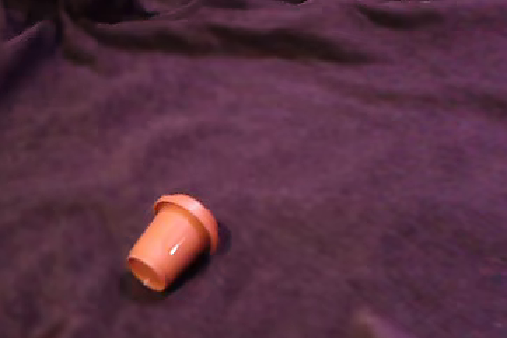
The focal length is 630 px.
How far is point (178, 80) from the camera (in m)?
0.369
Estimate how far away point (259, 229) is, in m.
0.272
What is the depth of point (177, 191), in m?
0.293
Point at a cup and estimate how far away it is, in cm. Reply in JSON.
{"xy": [182, 230], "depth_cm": 24.8}
